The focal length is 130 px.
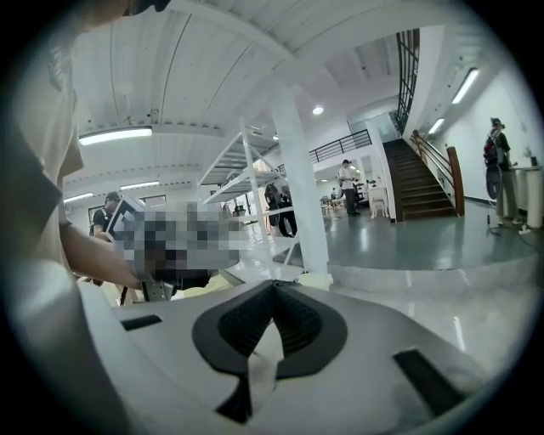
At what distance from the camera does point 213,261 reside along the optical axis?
0.160 metres

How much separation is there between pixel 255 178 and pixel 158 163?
365.3cm

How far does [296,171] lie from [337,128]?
7.267 metres

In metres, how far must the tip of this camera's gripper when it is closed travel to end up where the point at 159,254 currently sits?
0.143

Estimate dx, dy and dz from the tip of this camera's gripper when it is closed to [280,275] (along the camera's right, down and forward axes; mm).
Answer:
(99, 610, 1181)

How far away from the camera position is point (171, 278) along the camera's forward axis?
14.9 centimetres

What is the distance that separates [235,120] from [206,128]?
61.7 centimetres

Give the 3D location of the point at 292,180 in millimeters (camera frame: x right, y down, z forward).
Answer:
(228, -366, 1393)

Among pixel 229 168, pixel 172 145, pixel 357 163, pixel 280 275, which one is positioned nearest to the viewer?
pixel 280 275

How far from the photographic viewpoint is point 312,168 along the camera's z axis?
1409 millimetres

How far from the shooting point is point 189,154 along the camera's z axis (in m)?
2.962

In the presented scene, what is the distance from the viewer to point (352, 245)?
174.9 cm

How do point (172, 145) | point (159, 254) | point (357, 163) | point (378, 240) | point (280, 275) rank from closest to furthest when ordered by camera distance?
point (159, 254) < point (280, 275) < point (378, 240) < point (172, 145) < point (357, 163)

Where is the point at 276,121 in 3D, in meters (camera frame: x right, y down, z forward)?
(0.054, -1.135, 1.380)

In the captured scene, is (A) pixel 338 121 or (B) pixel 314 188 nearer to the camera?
(B) pixel 314 188

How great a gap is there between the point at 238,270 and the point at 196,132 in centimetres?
266.5

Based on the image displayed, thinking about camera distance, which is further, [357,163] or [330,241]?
[357,163]

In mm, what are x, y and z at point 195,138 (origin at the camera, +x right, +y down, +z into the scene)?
(-1731, -1695, 2389)

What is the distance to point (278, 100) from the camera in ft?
4.366

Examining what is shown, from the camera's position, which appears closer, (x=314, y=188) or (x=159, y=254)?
(x=159, y=254)

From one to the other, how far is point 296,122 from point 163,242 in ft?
5.573

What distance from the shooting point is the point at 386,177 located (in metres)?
2.228

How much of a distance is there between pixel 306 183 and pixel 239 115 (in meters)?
1.847

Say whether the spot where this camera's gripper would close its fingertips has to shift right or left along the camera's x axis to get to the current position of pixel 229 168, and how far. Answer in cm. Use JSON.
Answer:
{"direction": "left", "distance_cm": 73.5}

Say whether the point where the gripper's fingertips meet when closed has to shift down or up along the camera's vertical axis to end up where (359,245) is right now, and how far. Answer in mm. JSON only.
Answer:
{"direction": "down", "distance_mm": 417}

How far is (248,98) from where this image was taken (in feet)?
5.407

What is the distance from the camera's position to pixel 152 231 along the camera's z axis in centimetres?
13.3
